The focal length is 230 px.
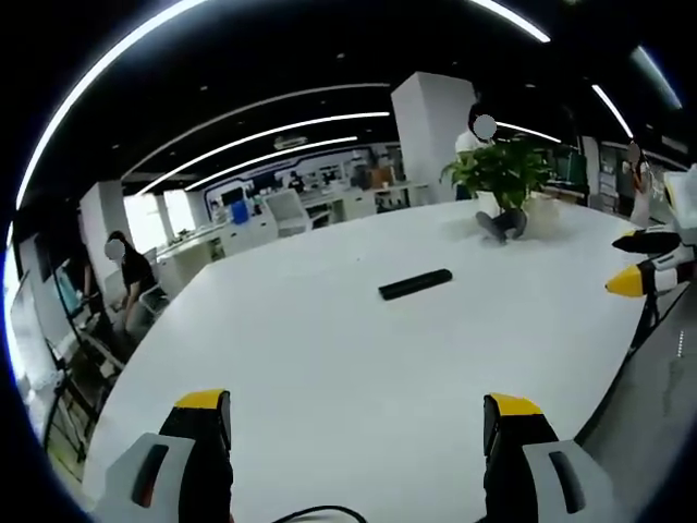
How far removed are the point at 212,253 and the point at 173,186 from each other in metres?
2.942

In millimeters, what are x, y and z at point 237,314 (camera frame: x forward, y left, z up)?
(471, 279, -78)

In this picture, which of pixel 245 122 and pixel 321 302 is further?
pixel 245 122

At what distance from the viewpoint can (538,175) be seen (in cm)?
49.5

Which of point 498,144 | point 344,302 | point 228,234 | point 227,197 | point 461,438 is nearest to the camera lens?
point 461,438

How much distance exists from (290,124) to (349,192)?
2.301 metres

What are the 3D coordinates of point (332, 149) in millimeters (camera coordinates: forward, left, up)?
(4711, 636, 3010)

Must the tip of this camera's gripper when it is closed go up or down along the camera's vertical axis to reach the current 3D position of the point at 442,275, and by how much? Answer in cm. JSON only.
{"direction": "up", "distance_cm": 6.0}

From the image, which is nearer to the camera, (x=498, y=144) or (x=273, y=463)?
(x=273, y=463)

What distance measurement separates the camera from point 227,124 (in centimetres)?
274.1

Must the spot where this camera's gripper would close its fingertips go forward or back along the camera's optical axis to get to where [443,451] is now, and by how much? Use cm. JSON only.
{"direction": "forward", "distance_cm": 3.6}

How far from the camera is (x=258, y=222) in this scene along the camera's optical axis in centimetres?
239.9

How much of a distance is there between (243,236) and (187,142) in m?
2.491

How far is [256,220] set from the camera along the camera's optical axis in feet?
8.213

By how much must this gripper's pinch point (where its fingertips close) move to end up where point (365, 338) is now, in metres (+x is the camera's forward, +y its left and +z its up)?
(0.213, -0.010, -0.037)

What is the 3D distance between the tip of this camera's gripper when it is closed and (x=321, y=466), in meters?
0.140

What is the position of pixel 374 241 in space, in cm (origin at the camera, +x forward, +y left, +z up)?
(74.5, -4.5, 12.6)

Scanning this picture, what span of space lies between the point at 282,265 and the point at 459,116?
3.031 metres

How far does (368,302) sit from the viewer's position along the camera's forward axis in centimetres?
42.6

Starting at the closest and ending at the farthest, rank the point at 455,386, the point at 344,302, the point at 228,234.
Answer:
the point at 455,386 < the point at 344,302 < the point at 228,234

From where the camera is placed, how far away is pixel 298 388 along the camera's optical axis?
0.878 feet

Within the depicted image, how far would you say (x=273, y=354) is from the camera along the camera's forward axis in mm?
333

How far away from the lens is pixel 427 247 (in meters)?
0.609

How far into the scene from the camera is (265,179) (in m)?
4.502

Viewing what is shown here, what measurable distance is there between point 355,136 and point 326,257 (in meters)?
5.151

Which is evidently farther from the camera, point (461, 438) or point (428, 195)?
point (428, 195)

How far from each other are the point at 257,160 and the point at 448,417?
5705mm
